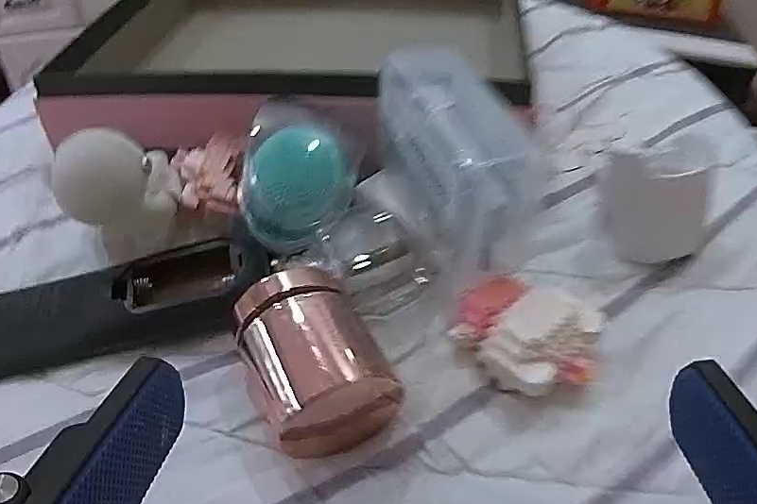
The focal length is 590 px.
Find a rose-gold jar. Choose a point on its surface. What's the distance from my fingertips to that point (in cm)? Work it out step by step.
Where the fingertips would meet: at (429, 362), depth: about 12.9 cm
Rose-gold jar: at (320, 382), depth: about 17.0 cm
Ahead = object depth - fingertip depth = 17.0 - 12.9 = 4.1 cm
Right of the fingertips: about -3.3 cm
Down from the fingertips: about 1.9 cm
Distance = sqrt(ahead^2 + right^2 + down^2) = sqrt(4.1^2 + (-3.3)^2 + 1.9^2) = 5.6 cm
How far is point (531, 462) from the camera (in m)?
0.18
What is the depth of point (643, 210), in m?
0.24
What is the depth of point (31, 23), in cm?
105.0
